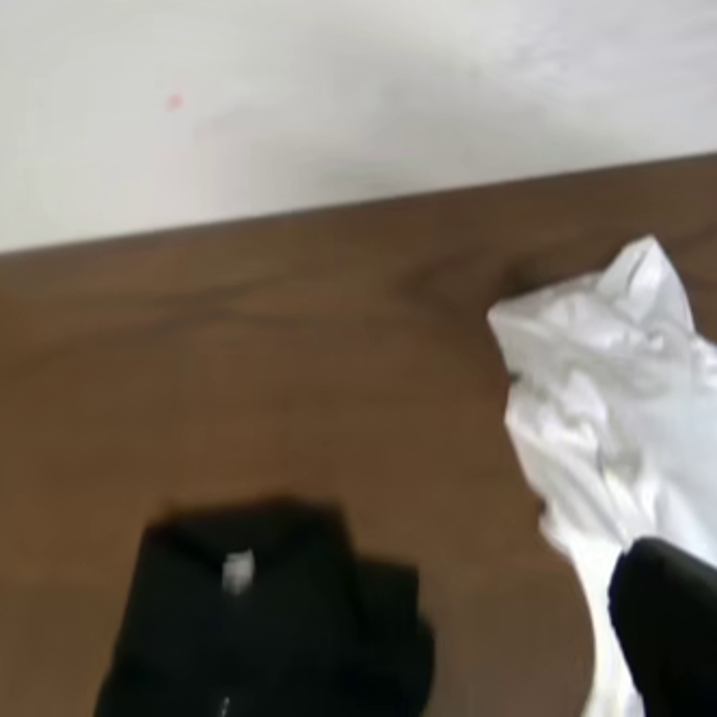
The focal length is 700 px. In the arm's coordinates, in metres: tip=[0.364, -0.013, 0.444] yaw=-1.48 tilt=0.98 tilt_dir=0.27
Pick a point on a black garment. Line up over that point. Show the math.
Black garment: pixel (275, 629)
Going straight down, the gripper lands at: (467, 682)
Gap right in the image ≈ -0.126 m
Gap up in the image ≈ 0.033 m
Image right, in the arm's axes = (cos(yaw), sin(yaw)) = (cos(-1.48), sin(-1.48)) = (0.091, -0.996)
Image up, in the arm's axes = (-sin(yaw), cos(yaw)) = (0.996, 0.091)
Move = gap right × image right + gap up × image up = -0.126 × (0.091, -0.996) + 0.033 × (0.996, 0.091) = (0.021, 0.128) m
Target = tip + move = (0.364, -0.013) + (0.021, 0.128) = (0.385, 0.115) m
Distance to move = √(0.021² + 0.128²) = 0.130 m
Lined up before the move (within 0.02 m)? 0.130 ≥ 0.02, so no
